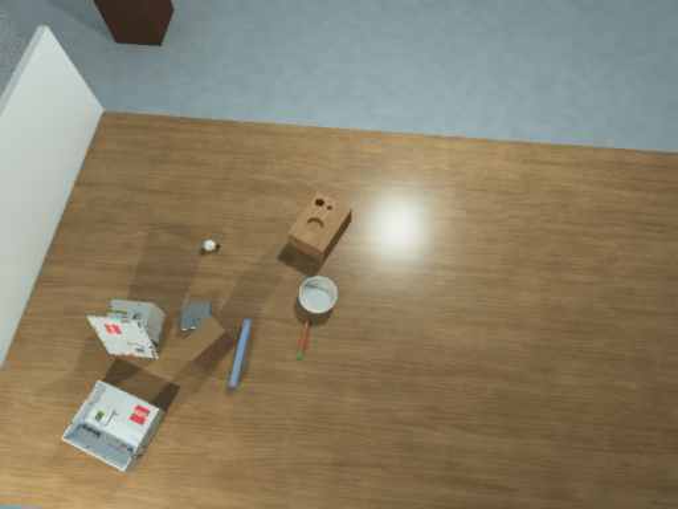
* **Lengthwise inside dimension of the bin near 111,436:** 138 mm
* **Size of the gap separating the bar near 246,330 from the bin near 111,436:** 138 mm
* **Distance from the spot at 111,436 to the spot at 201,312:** 295 mm
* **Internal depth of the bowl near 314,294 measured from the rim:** 25 mm
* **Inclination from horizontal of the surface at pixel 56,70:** 90°
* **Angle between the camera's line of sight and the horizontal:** 65°
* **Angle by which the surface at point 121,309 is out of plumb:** 90°
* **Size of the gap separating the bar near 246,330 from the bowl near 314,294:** 115 mm
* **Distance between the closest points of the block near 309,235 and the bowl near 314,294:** 46 mm
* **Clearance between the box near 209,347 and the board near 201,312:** 19 mm
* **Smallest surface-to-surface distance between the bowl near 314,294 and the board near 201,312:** 198 mm
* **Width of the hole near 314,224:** 39 mm
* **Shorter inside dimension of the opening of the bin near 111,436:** 115 mm
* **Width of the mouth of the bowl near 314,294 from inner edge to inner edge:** 80 mm
